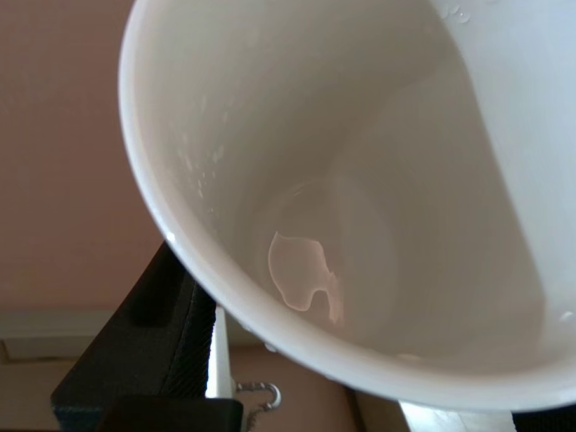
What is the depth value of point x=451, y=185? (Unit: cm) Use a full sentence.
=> Measured from the camera, point x=451, y=185 is 13.0 centimeters away.
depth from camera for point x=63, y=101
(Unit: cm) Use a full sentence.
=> The distance between the lens and point x=63, y=101 is 30.1 centimeters.
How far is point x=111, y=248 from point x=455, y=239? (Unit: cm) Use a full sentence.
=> Point x=455, y=239 lies at a distance from point x=111, y=248 of about 33.9 centimeters.
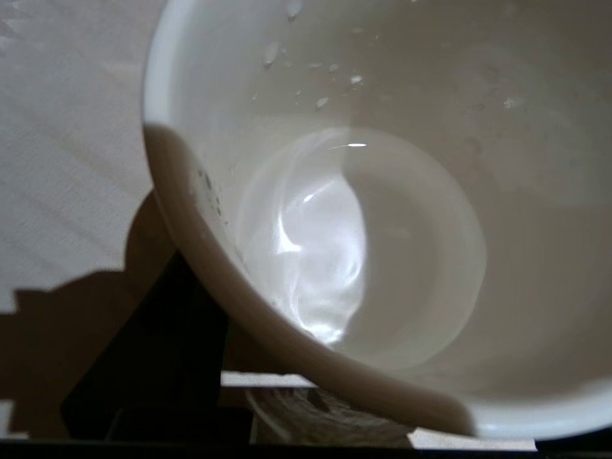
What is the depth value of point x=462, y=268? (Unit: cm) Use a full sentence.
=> Measured from the camera, point x=462, y=268 is 9.4 centimeters away.
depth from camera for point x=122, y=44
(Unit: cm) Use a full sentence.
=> The distance between the lens and point x=122, y=44 is 17.5 centimeters.
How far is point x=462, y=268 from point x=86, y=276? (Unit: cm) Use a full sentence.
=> Point x=86, y=276 lies at a distance from point x=462, y=268 of about 12.4 centimeters.
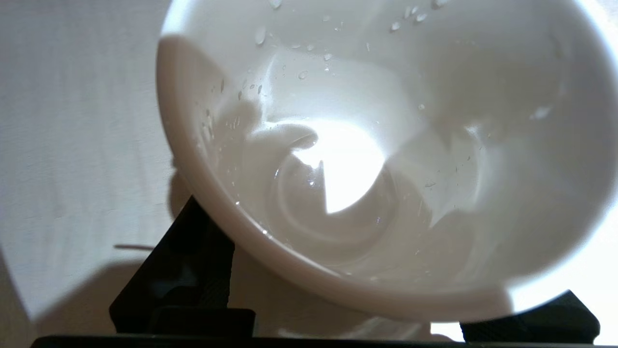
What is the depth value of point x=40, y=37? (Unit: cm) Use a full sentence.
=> Measured from the camera, point x=40, y=37 is 17.2 centimeters away.
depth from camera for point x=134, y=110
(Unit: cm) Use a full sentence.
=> The distance between the lens and point x=134, y=110 is 16.6 centimeters.
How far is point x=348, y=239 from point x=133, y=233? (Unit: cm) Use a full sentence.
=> Point x=133, y=233 lies at a distance from point x=348, y=239 of about 10.5 centimeters.
